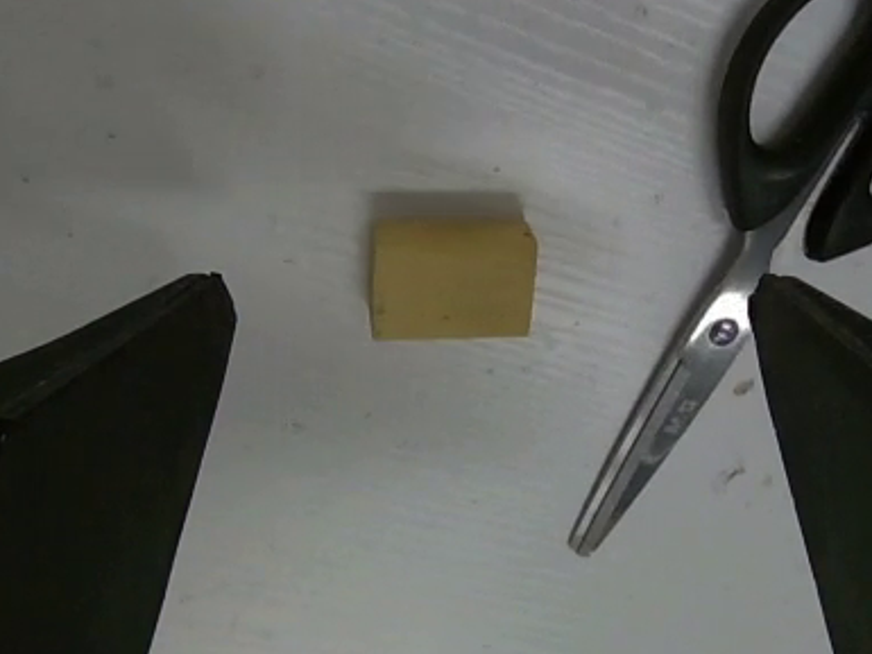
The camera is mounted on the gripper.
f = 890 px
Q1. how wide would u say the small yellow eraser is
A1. 0.032 m

